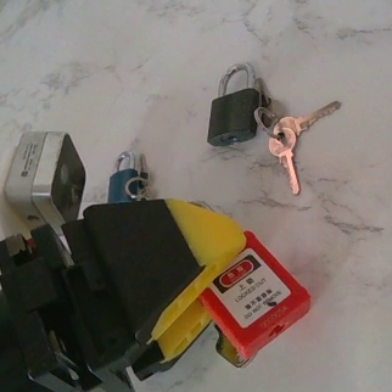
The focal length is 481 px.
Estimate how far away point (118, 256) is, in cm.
19.5
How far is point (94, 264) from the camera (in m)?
0.20
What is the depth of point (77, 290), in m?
0.19
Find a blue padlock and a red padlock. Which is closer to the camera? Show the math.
Blue padlock: at (127, 179), depth ~ 33.1 cm
Red padlock: at (252, 297), depth ~ 21.1 cm
Comparison: 21.1 < 33.1
Closer to the camera: red padlock
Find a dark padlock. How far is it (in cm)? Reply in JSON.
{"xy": [234, 115], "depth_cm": 27.6}
